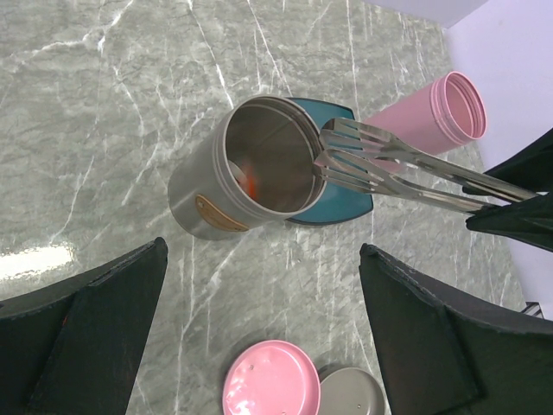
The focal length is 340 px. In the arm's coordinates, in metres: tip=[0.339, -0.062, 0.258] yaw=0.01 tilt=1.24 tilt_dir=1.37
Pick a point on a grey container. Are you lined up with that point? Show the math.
Grey container: at (268, 131)
Spot straight below the gripper: (147, 284)
Gap right in the image: about 0.079 m
Gap up in the image: about 0.150 m
Image right, in the arm's axes = (cos(yaw), sin(yaw)) = (cos(0.01), sin(0.01)) = (1.000, 0.010)
Image up, in the arm's axes = (-sin(yaw), cos(yaw)) = (-0.010, 1.000)
Move = gap right * image right + gap up * image up = 0.079 * (1.000, 0.010) + 0.150 * (-0.010, 1.000) = (0.077, 0.151) m
Target = tip + move = (0.339, -0.062) + (0.077, 0.151) = (0.416, 0.089) m
Distance to move = sqrt(0.077^2 + 0.151^2) = 0.169 m
Lined up (within 0.02 m)? 0.169 >= 0.02, so no
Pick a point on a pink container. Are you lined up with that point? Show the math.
Pink container: at (441, 118)
Spot straight below the gripper: (147, 284)
Gap right in the image: about 0.323 m
Gap up in the image: about 0.228 m
Image right, in the arm's axes = (cos(yaw), sin(yaw)) = (cos(0.01), sin(0.01)) = (1.000, 0.010)
Image up, in the arm's axes = (-sin(yaw), cos(yaw)) = (-0.010, 1.000)
Move = gap right * image right + gap up * image up = 0.323 * (1.000, 0.010) + 0.228 * (-0.010, 1.000) = (0.321, 0.231) m
Target = tip + move = (0.339, -0.062) + (0.321, 0.231) = (0.660, 0.169) m
Distance to move = sqrt(0.321^2 + 0.231^2) = 0.395 m
Lined up (within 0.02 m)? 0.395 >= 0.02, so no
